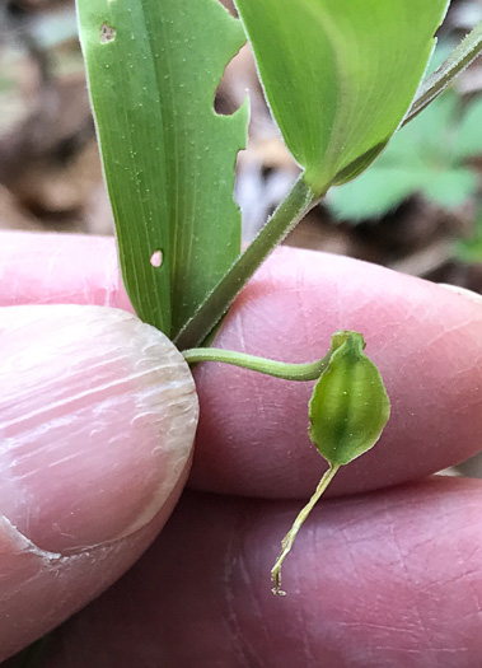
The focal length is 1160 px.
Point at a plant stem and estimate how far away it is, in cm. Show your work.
Location: (247, 264)
Endpoints: (179, 349), (308, 186)
Apparent size = sqrt((308 - 179)^2 + (349 - 186)^2) = 208 px
Real size ≈ 1.5 cm
Depth = focal length * real size / apparent size = 1160 * 1.5 / 208 = 8.4 cm
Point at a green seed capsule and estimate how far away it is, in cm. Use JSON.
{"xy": [347, 402], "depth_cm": 7.1}
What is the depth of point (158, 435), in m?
0.086
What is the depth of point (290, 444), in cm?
9.9
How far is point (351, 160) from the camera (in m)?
0.079
